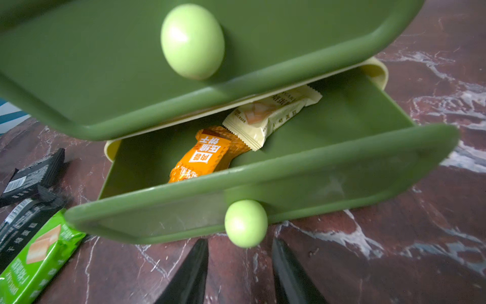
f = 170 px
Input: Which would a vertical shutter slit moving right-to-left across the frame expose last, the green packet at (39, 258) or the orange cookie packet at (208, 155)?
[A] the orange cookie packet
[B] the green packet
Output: B
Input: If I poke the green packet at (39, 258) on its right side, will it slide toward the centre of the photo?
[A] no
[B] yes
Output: A
